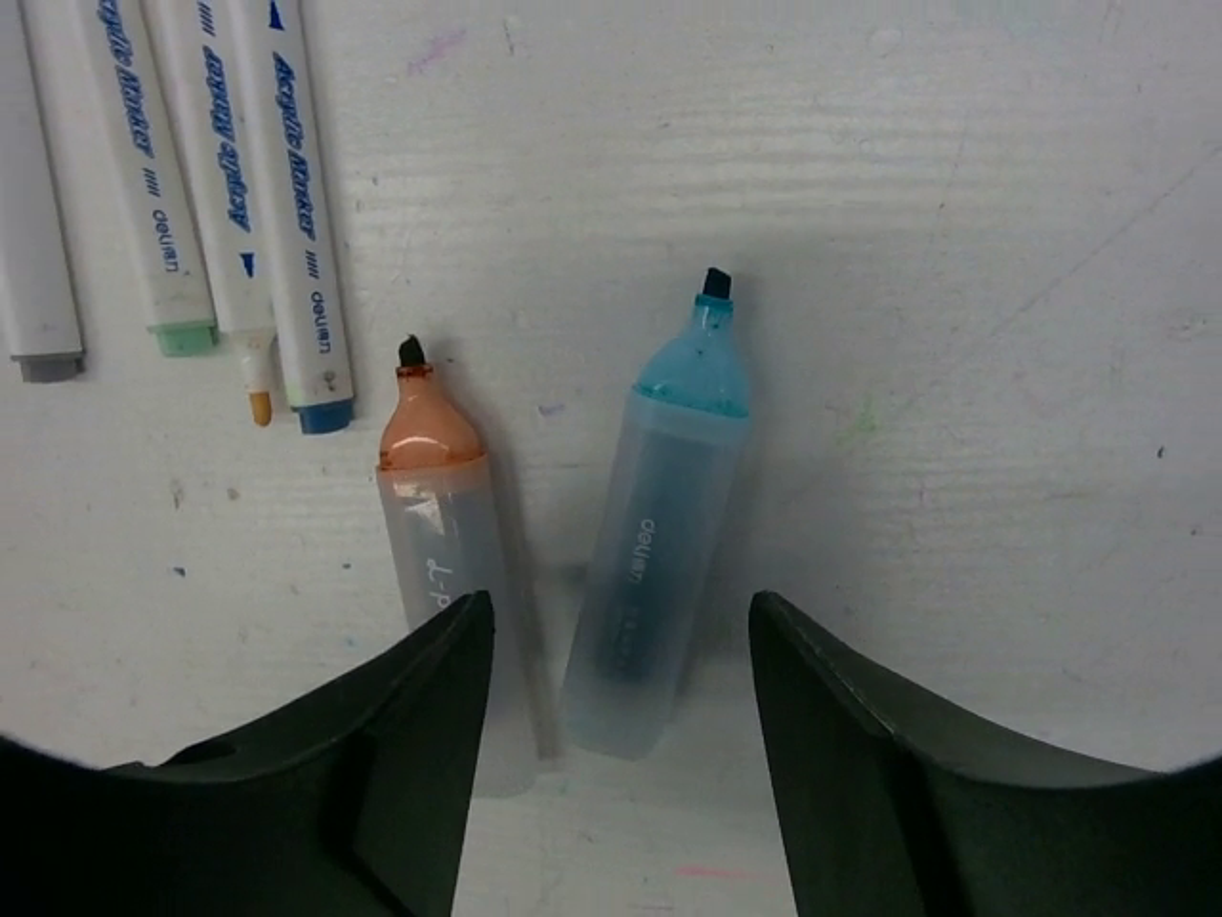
Please estimate the real-world length of the uncapped blue highlighter at (657,553), taking its longest visible dimension. I'd say 4.0 in.
Please compute the straight-line distance between the uncapped blue highlighter at (657,553) and the uncapped orange highlighter at (443,535). Around 1.7 in, point to point.
The uncapped blue highlighter at (657,553) is how far from the camera? 5.7 in.
Could you tell me the width of the uncapped blue highlighter at (657,553)? 0.9 in, roughly.
